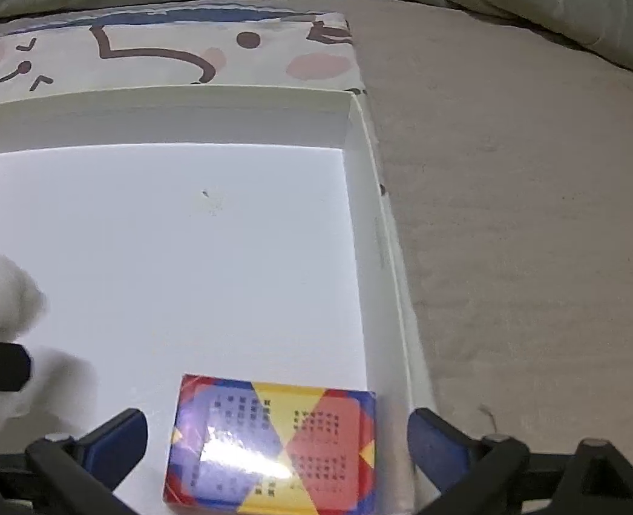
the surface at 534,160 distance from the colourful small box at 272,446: 37 cm
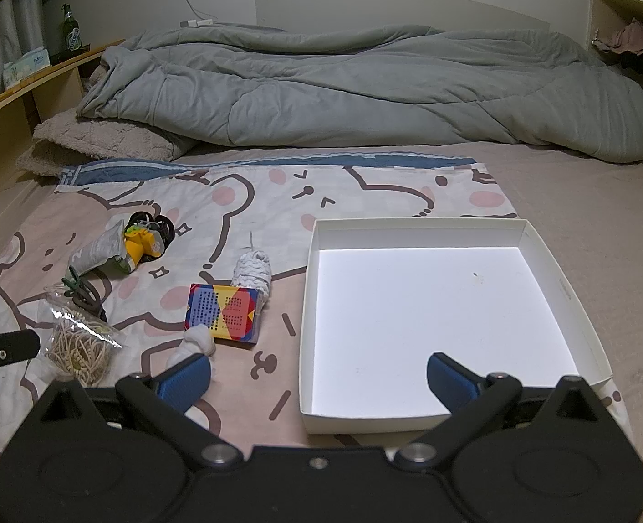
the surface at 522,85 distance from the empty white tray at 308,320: 88 cm
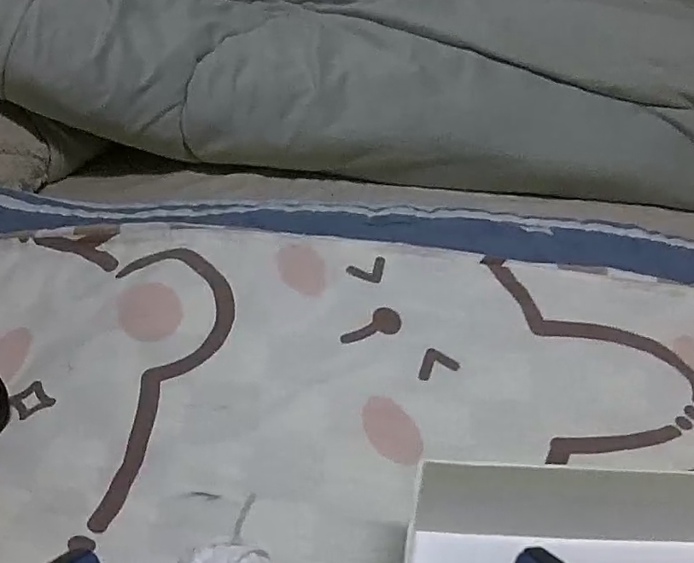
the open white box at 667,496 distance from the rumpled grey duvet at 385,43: 49 cm
